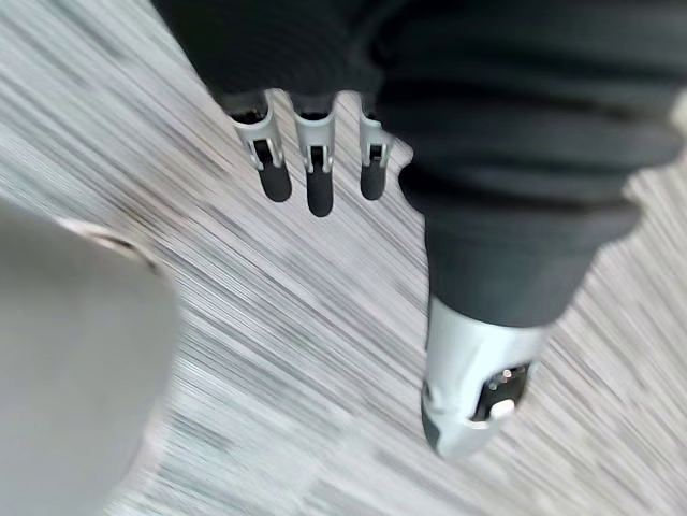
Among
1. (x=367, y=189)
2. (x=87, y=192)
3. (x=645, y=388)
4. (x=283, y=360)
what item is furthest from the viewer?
(x=645, y=388)

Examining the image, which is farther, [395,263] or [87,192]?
[395,263]

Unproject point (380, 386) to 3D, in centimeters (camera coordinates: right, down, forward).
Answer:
(5.6, 24.8, 66.2)

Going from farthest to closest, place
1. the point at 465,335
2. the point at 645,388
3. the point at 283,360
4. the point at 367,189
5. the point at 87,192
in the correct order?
the point at 645,388, the point at 283,360, the point at 87,192, the point at 367,189, the point at 465,335

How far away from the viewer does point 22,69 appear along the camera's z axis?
42.0cm

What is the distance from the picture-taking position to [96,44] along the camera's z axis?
454 millimetres

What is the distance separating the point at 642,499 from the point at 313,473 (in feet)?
3.804

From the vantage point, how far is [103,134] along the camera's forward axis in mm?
453

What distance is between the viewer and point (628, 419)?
1.022m

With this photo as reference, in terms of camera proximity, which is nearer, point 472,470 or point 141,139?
point 141,139

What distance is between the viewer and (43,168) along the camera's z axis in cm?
42.7

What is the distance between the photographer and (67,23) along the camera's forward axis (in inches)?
17.31

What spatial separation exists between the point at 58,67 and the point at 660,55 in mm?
633

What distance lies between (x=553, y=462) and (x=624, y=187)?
1083 mm

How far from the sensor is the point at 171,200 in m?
0.492

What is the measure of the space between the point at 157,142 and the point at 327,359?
453 mm

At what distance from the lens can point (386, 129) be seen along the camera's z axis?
6.5 centimetres

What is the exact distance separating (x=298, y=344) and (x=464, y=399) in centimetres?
54.3

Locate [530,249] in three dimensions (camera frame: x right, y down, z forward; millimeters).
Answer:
(31, -2, 57)

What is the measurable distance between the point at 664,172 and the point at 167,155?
1.634 meters

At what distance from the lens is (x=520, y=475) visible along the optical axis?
813 millimetres

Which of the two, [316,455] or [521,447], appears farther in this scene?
[521,447]

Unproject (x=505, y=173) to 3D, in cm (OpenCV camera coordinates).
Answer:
(2.5, -1.5, 5.4)
